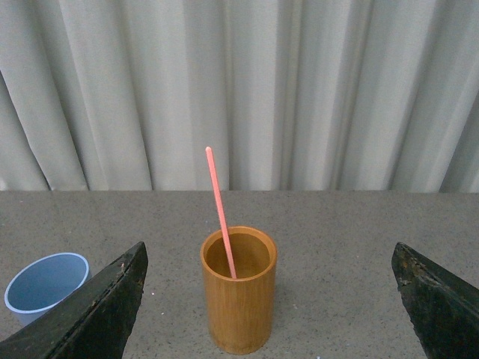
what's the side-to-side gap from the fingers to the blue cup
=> Left by 23.9 centimeters
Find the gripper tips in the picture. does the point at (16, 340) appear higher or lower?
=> Lower
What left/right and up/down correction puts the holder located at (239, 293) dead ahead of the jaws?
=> Left by 0.9 centimeters and down by 16.6 centimeters
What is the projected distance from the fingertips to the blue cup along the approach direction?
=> 16.1 centimeters
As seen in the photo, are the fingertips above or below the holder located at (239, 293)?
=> Above
